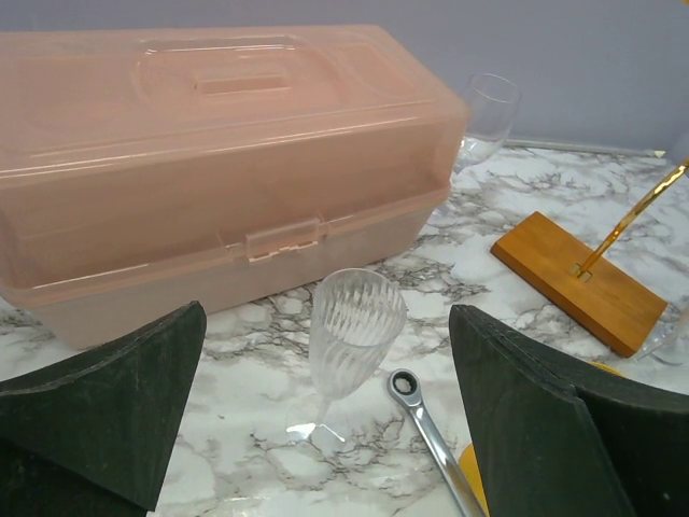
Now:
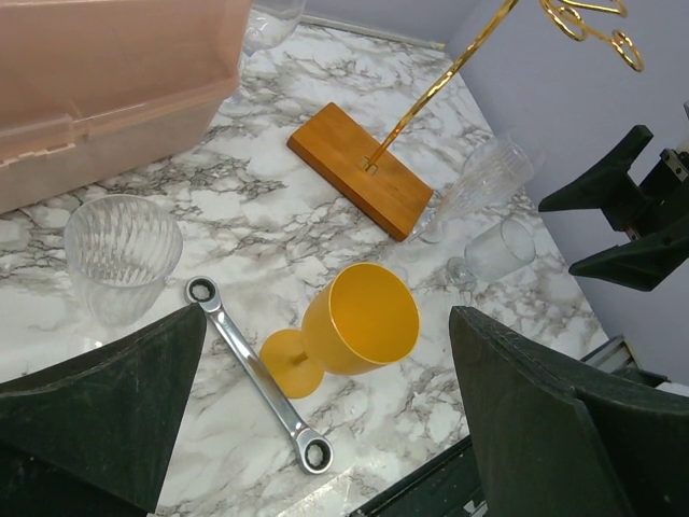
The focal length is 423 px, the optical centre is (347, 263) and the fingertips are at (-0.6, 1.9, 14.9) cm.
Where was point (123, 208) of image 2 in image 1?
[362, 278]
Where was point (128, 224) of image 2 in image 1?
[366, 290]
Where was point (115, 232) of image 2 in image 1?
[356, 295]
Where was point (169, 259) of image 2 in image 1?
[390, 329]
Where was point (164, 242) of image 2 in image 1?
[390, 312]
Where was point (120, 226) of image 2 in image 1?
[360, 290]
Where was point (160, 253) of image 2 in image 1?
[386, 322]
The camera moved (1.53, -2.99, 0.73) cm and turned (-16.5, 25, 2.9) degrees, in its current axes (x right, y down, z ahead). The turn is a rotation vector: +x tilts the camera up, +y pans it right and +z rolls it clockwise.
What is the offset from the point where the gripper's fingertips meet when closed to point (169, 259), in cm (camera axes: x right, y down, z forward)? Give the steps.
Same point in image 1: (390, 329)
Lens distortion: small
With the camera's turn undone = (390, 329) rotated by (16.5, -25, -2.9) degrees = (199, 207)
Disparity in y = 207 - 259 = -52 px
Pixels from centre = 207 - 263 = -56 px
Depth = (focal length * move down - pixels from centre * move ahead) / disparity = (423 * (-2.99) - (-56) * 0.73) / (-52) = (-1264.77 - (-40.88)) / (-52) = -1223.89 / (-52) = 23.5 cm
Right of the camera = (x - centre x) * depth / focal length = (169 - 347) * 23.5 / 423 = -9.9 cm
Down from the camera = (y - centre y) * depth / focal length = (259 - 263) * 23.5 / 423 = -0.2 cm
From the fingertips = (right, down, depth) - fingertips = (-9.9, -0.2, 23.5) - (-0.6, 1.9, 14.9) = (-9.3, -2.1, 8.6) cm
Between the fingers? no
